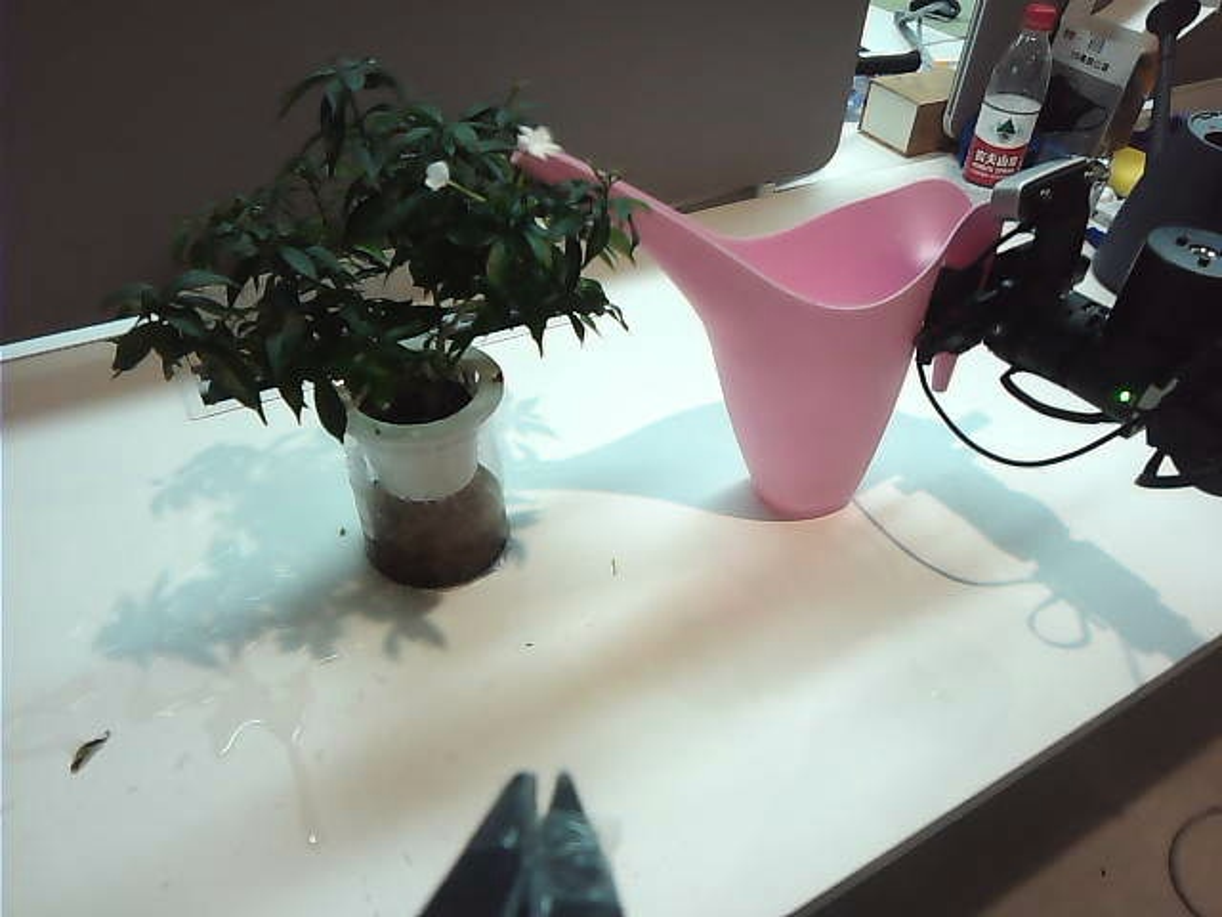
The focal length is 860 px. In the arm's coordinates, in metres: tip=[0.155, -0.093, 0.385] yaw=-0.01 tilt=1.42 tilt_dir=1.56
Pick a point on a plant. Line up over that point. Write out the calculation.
Plant: at (396, 191)
Spot straight below the gripper: below the picture
Gap right in the picture ≈ -0.106 m
Gap up in the picture ≈ 0.350 m
Picture right, in the arm's axes = (cos(yaw), sin(yaw)) = (cos(-0.01), sin(-0.01)) = (1.000, -0.010)
Picture up, in the arm's axes = (-sin(yaw), cos(yaw)) = (0.010, 1.000)
Move = gap right × picture right + gap up × picture up = -0.106 × (1.000, -0.010) + 0.350 × (0.010, 1.000) = (-0.102, 0.351) m
Goal = tip + move = (0.155, -0.093) + (-0.102, 0.351) = (0.053, 0.258) m
Length of the move = √((-0.102)² + 0.351²) = 0.366 m
Lined up to begin with (within 0.02 m)? 0.366 ≥ 0.02, so no
